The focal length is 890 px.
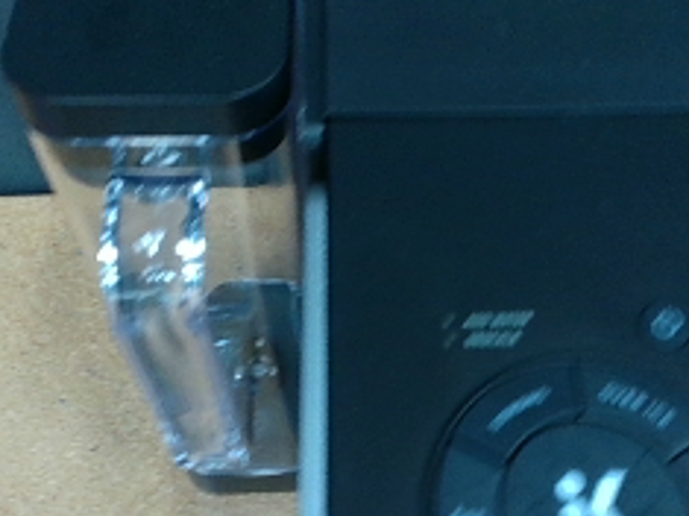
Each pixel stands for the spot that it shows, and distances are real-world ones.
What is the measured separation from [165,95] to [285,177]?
5.4 cm

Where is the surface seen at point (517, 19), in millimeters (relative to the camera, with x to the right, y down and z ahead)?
(50, -69, 261)

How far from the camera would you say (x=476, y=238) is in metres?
0.22

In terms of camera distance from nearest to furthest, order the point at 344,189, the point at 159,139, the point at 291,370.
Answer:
the point at 344,189 < the point at 159,139 < the point at 291,370

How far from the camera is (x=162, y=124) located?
0.25m

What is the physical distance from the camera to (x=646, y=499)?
179 millimetres

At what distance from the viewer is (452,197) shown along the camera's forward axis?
225 mm

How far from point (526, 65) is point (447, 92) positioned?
2.5 cm

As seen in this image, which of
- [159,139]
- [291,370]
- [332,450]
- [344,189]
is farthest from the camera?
[291,370]

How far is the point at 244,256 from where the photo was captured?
31.0 cm

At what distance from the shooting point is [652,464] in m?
0.18

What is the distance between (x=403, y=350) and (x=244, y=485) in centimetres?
31.3

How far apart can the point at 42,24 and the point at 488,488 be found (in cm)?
17.7

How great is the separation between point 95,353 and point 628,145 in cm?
39.7

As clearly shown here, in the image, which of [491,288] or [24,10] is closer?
[491,288]

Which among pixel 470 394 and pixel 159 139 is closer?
pixel 470 394

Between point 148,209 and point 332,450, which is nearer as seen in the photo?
point 332,450

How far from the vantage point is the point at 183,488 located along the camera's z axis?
0.50 m

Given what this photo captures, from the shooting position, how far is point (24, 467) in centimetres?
50.9

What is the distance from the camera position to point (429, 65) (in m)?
0.25

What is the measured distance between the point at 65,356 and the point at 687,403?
1.415ft

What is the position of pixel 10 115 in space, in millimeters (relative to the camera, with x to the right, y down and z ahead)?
(-206, -88, 578)

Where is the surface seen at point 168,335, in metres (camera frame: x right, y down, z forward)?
(-0.052, 0.023, 0.269)
